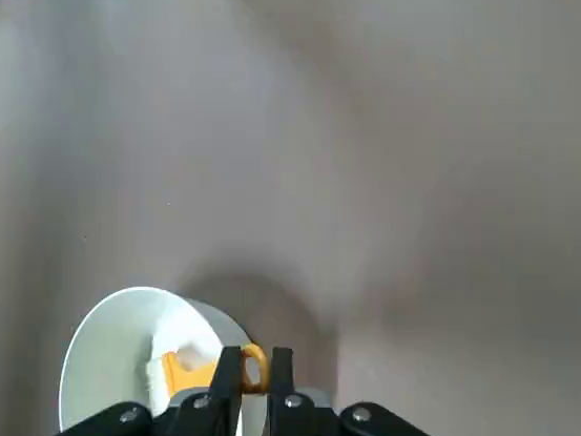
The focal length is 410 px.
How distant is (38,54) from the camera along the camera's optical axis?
0.35 m

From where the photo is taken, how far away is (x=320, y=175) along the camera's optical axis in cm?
21.8

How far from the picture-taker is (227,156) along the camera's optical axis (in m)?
0.25

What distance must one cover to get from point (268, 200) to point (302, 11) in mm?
112

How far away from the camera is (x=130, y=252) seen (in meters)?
0.27

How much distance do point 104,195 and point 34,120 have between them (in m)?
0.12

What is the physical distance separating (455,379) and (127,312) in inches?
6.64

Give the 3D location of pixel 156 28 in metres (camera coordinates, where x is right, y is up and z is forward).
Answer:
(-0.096, 0.135, 0.289)

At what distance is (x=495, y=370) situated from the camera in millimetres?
171

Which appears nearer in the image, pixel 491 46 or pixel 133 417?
pixel 133 417

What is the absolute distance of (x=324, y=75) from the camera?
226 mm

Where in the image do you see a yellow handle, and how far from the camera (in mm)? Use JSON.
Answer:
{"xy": [203, 371], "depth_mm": 204}

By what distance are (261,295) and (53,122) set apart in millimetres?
239

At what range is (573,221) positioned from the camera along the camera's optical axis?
167 mm

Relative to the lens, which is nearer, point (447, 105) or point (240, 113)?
point (447, 105)

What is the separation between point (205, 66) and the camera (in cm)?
26.4

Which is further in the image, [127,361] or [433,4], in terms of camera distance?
[127,361]

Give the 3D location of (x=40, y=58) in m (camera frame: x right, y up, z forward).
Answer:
(-0.217, 0.139, 0.347)
